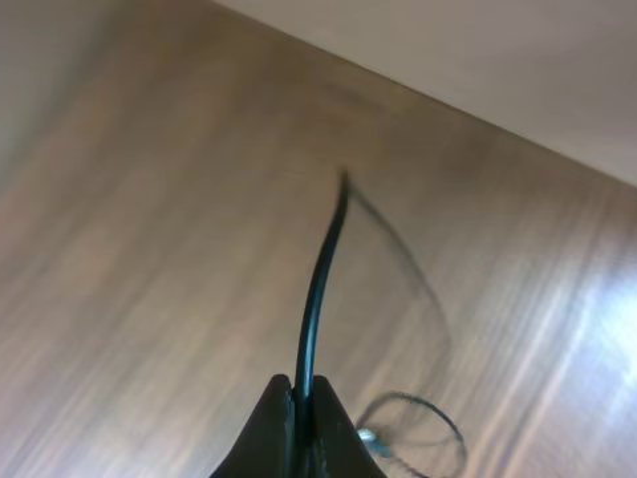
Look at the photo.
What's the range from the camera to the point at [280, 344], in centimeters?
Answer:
45.0 centimeters.
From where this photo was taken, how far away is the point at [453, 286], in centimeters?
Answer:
44.9 centimeters.
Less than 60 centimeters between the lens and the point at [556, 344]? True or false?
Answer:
True.
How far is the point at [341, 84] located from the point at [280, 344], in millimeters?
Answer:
312 millimeters.
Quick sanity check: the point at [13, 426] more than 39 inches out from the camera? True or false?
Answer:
False.
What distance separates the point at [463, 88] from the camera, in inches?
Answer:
17.8 inches.
